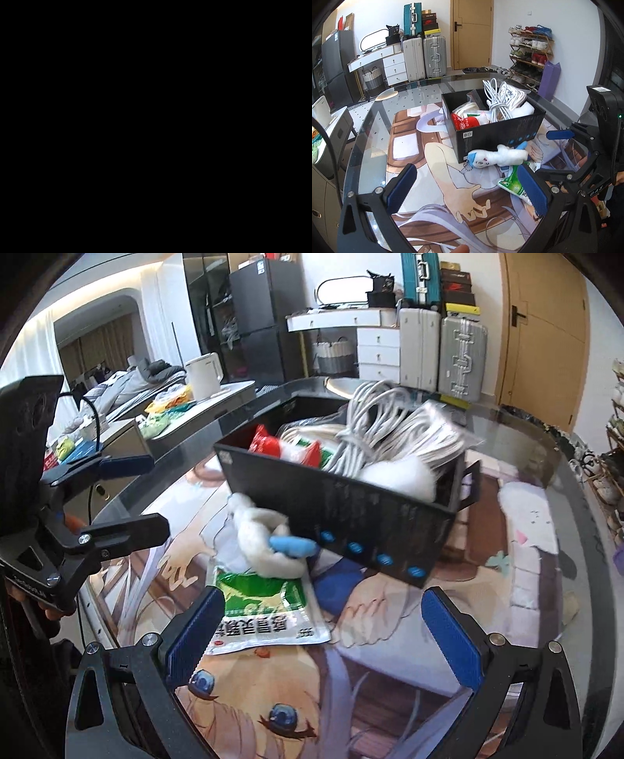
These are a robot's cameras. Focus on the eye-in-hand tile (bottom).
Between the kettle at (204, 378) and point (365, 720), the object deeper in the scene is the kettle at (204, 378).
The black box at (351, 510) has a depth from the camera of 13.5 cm.
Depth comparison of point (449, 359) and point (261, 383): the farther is point (261, 383).
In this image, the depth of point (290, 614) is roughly 14.1 cm.
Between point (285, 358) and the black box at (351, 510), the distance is 235.6 cm.
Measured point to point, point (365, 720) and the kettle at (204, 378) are 125.4 cm apart.
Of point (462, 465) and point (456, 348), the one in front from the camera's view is point (462, 465).
